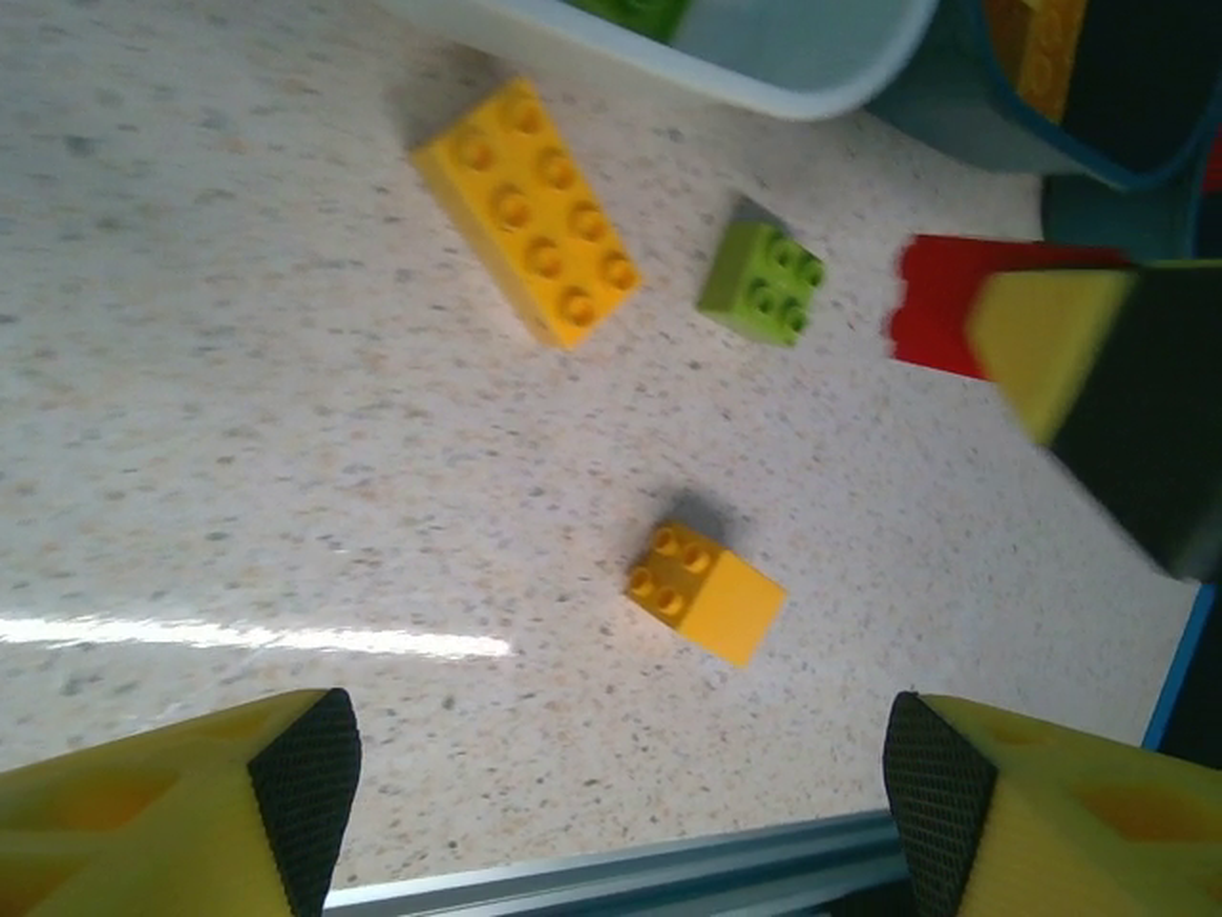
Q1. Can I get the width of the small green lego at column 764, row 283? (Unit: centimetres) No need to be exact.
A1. 4 cm.

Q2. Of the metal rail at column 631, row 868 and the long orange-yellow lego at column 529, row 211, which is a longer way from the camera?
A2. The metal rail.

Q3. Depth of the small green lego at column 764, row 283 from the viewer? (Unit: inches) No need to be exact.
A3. 9 in.

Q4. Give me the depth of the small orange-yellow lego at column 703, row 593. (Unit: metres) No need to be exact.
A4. 0.24 m.

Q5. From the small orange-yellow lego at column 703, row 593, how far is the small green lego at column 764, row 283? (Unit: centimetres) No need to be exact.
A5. 10 cm.

